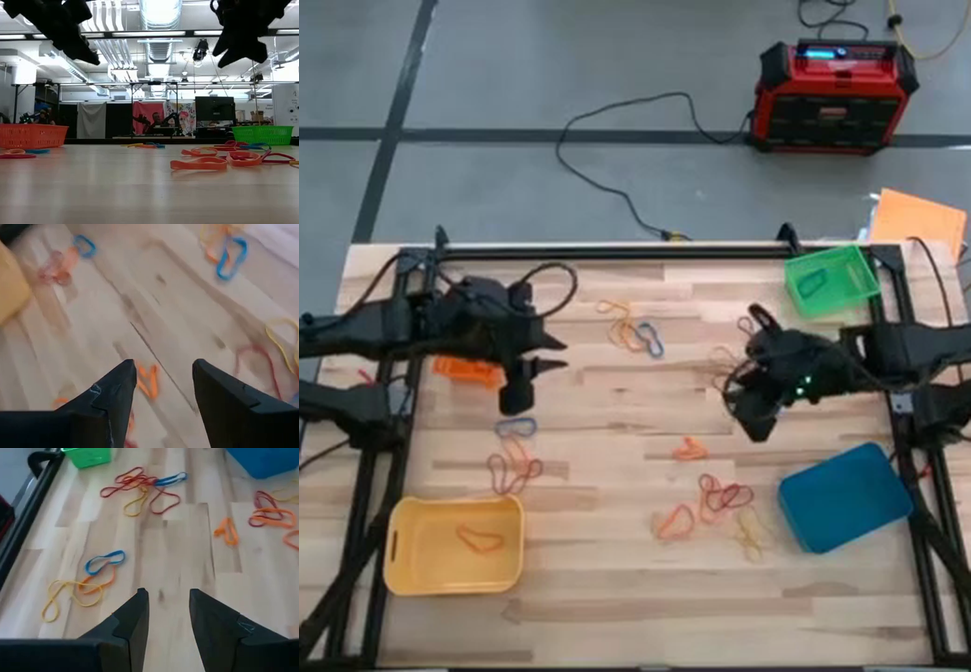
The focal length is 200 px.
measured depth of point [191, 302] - 12.0 inches
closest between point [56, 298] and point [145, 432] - point [145, 432]
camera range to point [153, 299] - 12.9 inches
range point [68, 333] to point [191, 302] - 8.6 inches
